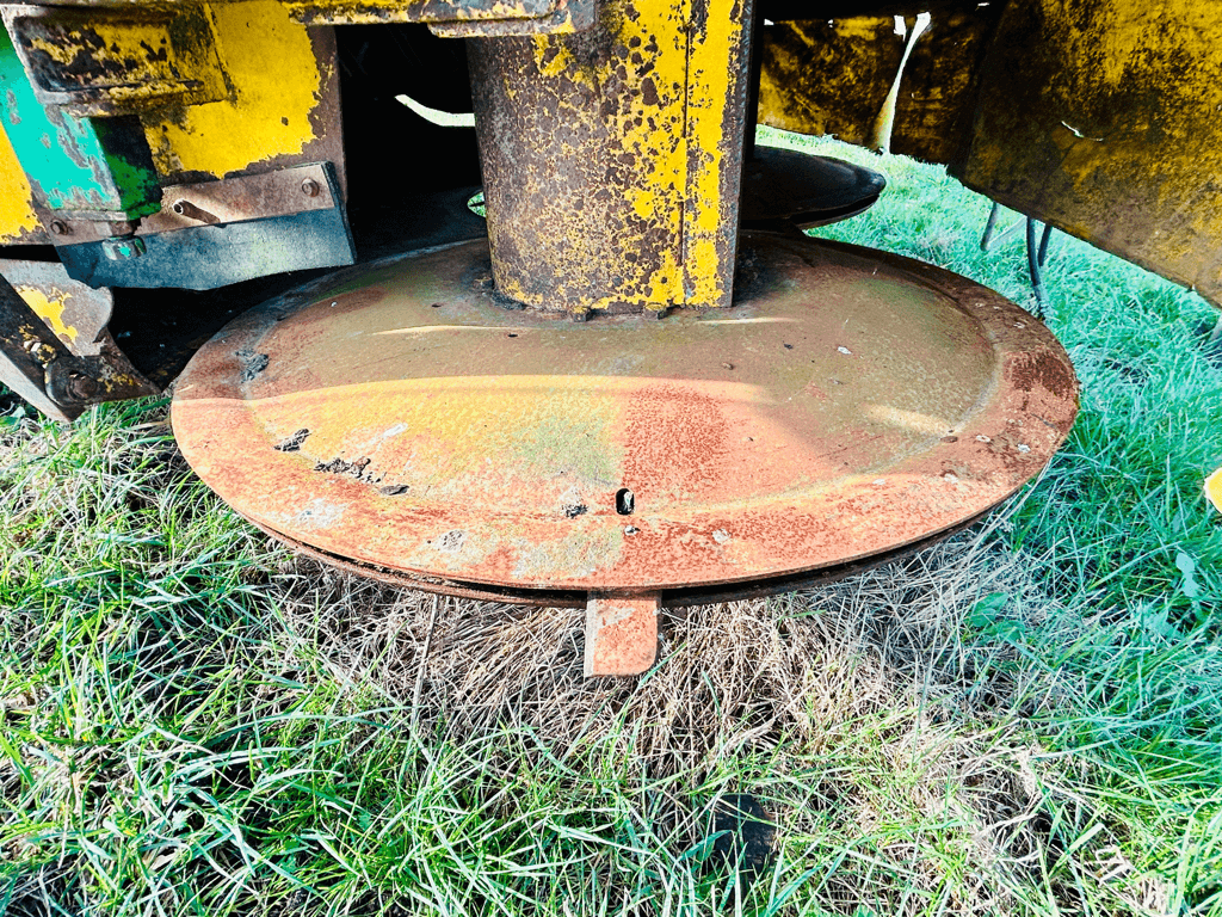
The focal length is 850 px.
> Tell which is farther away: the spot at column 679, row 736 or the rusty metal disc seen at column 624, row 424.
1) the rusty metal disc seen at column 624, row 424
2) the spot at column 679, row 736
2
> Has the spot at column 349, row 408 got more than 400 mm of space between it and the camera?
1) No
2) Yes
2
> How do the spot at column 402, row 454 and the spot at column 328, row 749 compare, which is closer to the camera?
1) the spot at column 402, row 454
2) the spot at column 328, row 749
1
> Tell me the distance between the spot at column 328, row 749 and the rusty metal disc seen at column 624, row 424.
1) 151 mm
2) 481 mm
3) 84 mm
4) 269 mm
2
